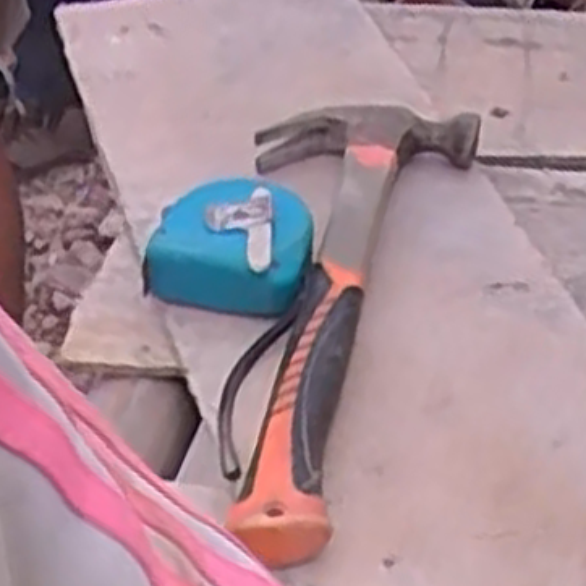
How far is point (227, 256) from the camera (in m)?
0.58
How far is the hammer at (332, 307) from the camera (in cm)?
57.9
